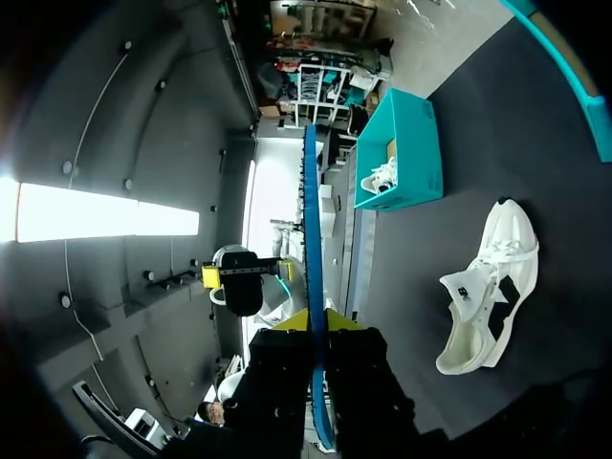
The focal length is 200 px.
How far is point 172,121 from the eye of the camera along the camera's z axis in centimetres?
222.2

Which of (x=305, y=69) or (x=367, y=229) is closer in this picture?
(x=367, y=229)

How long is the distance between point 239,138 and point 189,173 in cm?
197.0

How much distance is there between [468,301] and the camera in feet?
0.60

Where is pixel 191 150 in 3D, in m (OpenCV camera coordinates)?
(-2.453, -1.639, 3.058)

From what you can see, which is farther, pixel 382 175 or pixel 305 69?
pixel 305 69

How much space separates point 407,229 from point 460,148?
1.052ft

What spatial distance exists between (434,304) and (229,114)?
16.720 ft

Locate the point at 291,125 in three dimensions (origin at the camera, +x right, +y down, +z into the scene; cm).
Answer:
(-70.5, -279.2, 453.5)

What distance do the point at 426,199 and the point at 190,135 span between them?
13.230 ft

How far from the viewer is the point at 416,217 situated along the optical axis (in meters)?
0.56

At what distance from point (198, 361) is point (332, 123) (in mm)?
6625

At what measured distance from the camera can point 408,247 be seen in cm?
59.1

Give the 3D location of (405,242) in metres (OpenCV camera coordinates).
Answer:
(0.285, 0.023, 0.616)

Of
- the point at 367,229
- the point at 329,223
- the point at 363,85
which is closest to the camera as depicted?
the point at 367,229

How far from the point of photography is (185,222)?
6.367 feet

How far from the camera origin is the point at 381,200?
56.5 centimetres

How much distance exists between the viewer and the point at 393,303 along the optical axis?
65.4cm

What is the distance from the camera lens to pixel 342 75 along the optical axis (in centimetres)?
251.9

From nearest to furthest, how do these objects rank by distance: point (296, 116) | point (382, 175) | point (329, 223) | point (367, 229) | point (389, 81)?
point (382, 175), point (367, 229), point (329, 223), point (389, 81), point (296, 116)

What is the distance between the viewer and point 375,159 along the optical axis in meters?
0.78

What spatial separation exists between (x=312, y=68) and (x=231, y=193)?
11.319 ft
